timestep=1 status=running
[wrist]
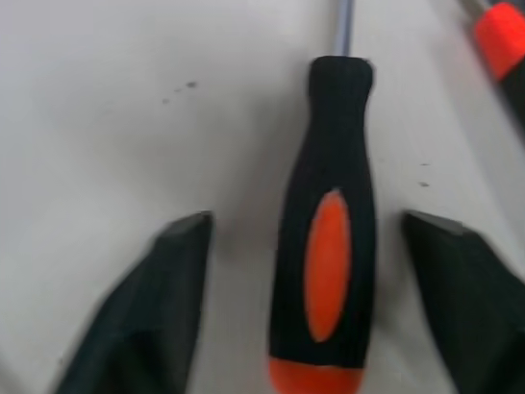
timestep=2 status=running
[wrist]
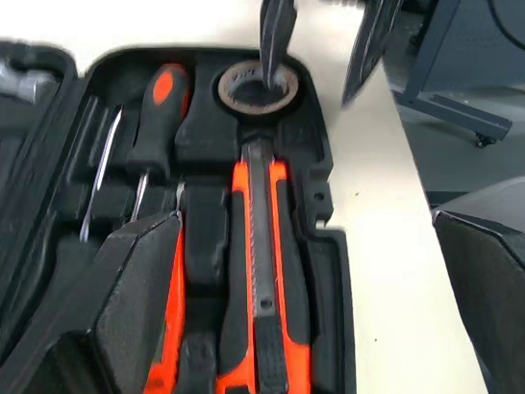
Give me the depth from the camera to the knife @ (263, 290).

Roughly 16.2cm.

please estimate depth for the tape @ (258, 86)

Roughly 24.7cm from the viewpoint.

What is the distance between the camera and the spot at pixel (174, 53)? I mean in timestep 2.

I'd estimate 25.4cm.

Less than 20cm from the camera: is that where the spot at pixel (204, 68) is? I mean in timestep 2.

no

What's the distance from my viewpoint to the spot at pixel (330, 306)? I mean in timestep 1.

Around 8.1cm.

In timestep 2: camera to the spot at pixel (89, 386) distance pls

Approximately 6.2cm.

